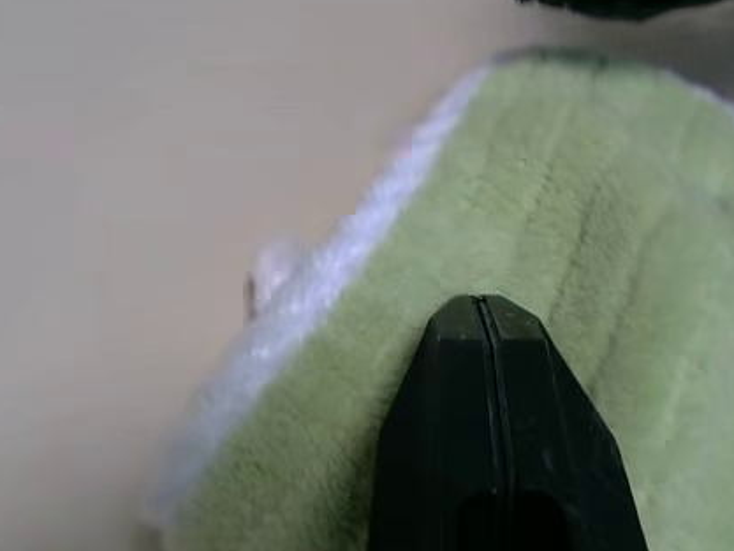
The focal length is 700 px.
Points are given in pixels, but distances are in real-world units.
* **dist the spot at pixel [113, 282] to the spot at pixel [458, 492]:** 10 cm
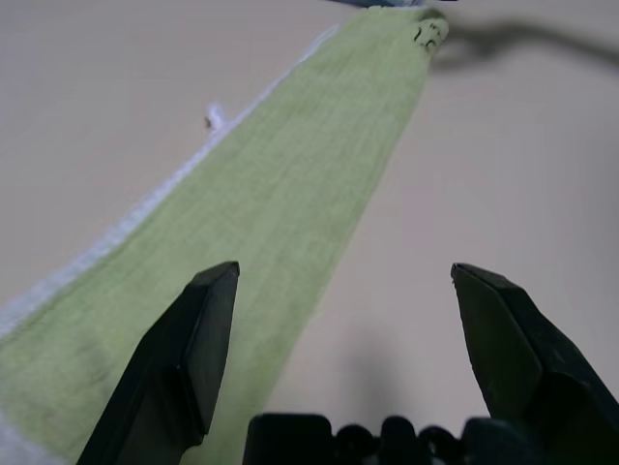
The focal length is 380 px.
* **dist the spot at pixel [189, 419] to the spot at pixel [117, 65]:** 30 cm
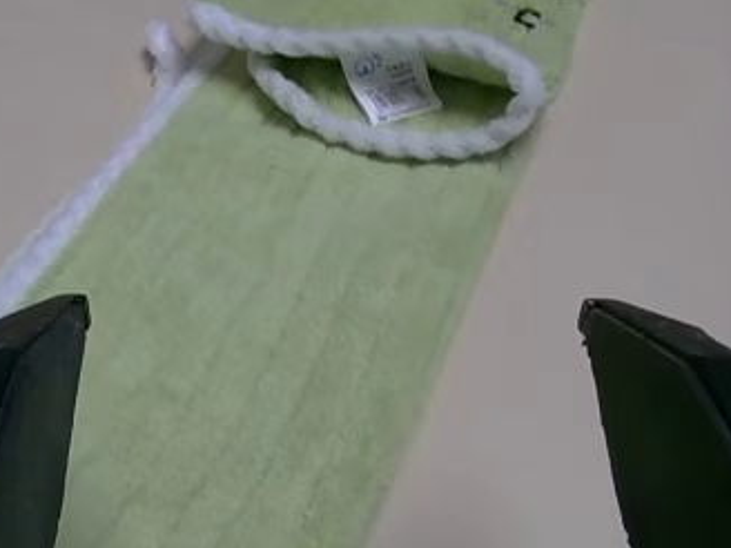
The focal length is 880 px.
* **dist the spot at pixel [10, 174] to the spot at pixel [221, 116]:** 7 cm
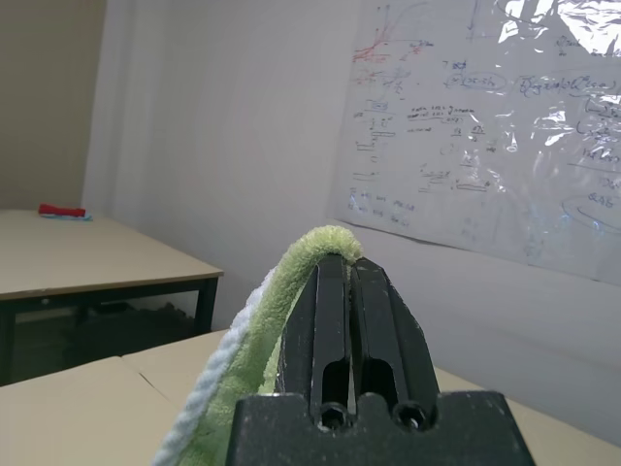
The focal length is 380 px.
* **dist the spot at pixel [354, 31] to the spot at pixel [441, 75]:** 42 cm
